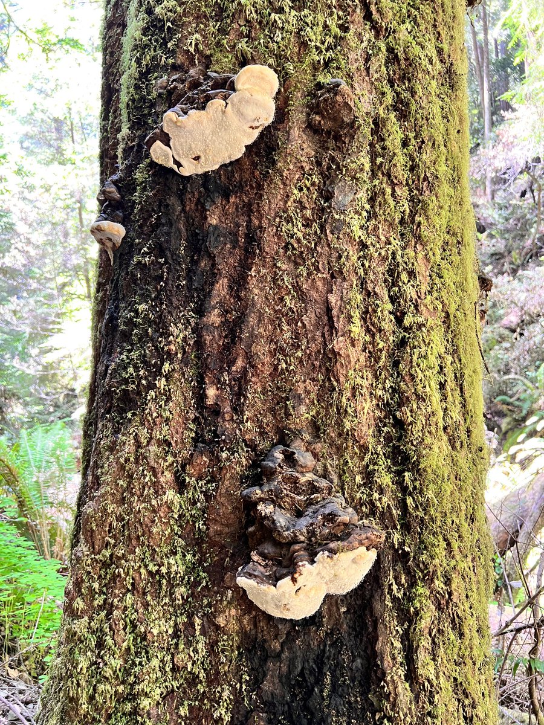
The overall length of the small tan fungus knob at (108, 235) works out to 8.5 centimeters.
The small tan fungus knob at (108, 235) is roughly 5.8 centimeters across.
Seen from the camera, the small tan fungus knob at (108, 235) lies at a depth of 112.6 centimeters.
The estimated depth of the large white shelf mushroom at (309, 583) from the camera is 85.9 centimeters.
